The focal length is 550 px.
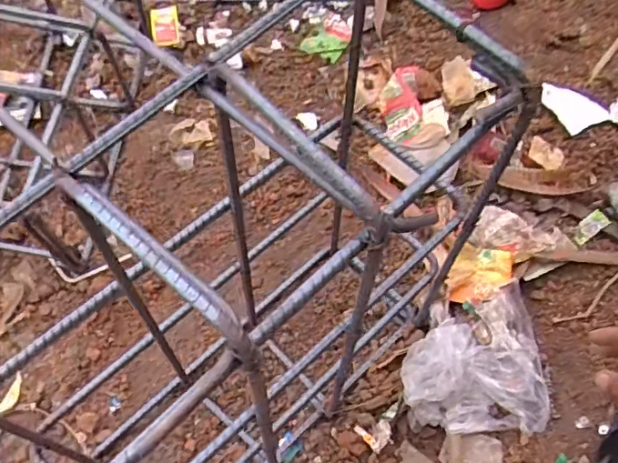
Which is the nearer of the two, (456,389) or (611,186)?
(456,389)

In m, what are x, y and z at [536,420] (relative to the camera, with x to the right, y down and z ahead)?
(0.255, 0.212, 0.577)

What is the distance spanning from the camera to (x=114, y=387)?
66.1cm

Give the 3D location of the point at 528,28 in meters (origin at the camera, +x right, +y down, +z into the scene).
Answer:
(0.344, -0.307, 0.886)

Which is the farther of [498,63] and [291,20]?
[291,20]

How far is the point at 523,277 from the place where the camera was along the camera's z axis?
663 mm

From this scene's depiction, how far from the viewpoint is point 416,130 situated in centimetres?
81.1

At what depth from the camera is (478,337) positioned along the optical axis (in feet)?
2.060

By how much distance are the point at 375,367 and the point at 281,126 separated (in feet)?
1.237

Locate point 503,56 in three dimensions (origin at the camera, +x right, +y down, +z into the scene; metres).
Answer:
(0.122, -0.106, 0.353)

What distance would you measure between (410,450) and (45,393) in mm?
433

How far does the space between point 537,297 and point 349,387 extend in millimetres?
262

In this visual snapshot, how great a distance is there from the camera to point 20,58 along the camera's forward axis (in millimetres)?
901

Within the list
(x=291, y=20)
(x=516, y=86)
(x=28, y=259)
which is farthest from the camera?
(x=291, y=20)

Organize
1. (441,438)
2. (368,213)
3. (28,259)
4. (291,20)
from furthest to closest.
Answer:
1. (291,20)
2. (28,259)
3. (441,438)
4. (368,213)

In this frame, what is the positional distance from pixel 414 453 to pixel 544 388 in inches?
6.65

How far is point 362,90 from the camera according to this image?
33.77 inches

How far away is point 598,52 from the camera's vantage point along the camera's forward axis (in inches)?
33.61

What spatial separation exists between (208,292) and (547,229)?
1.807 feet

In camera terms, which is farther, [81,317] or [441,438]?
[441,438]

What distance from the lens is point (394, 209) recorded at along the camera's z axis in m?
0.323

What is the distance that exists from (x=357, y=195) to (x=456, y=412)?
14.63 inches

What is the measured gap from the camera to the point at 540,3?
925 millimetres
